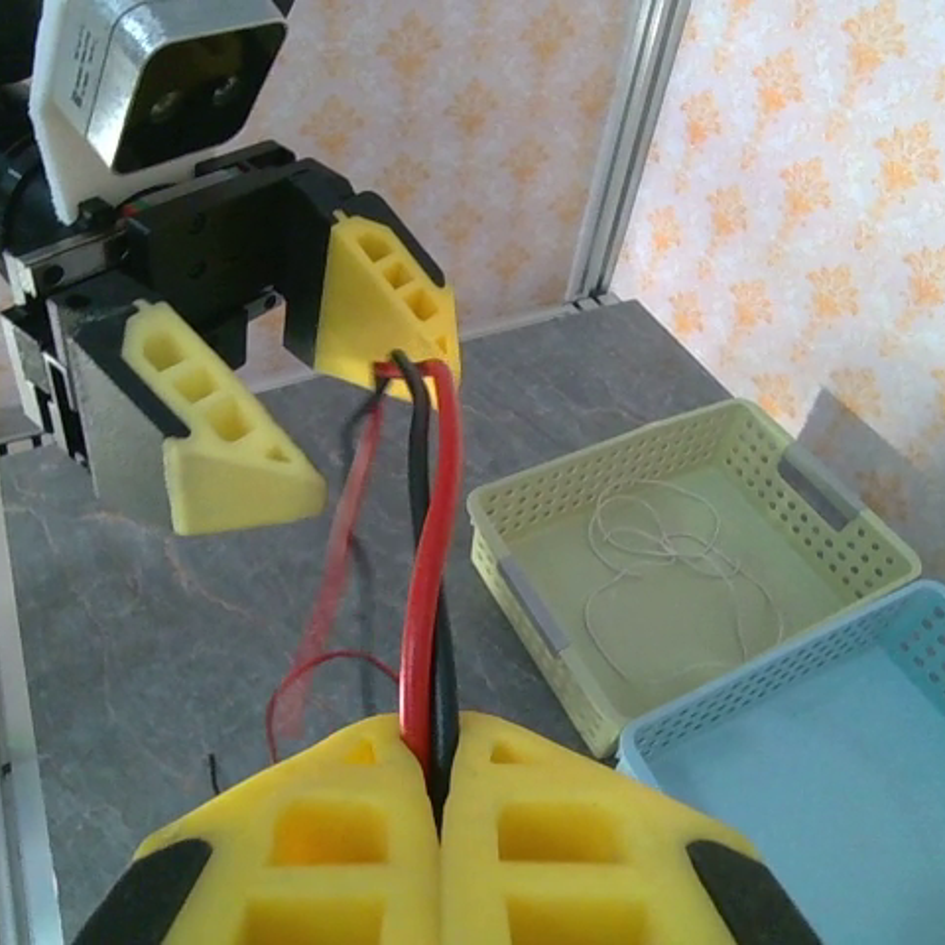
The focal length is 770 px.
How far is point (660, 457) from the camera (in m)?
0.686
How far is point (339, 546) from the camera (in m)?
0.644
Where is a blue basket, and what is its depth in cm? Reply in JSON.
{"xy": [886, 753], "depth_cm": 55.5}
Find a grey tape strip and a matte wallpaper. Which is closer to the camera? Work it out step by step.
Grey tape strip: pixel (554, 638), depth ≈ 50.9 cm
Matte wallpaper: pixel (847, 237), depth ≈ 64.8 cm
Depths: 50.9 < 64.8
Closer to the camera: grey tape strip
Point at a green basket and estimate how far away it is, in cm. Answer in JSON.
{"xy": [804, 536], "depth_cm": 66.0}
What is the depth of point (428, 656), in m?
0.086
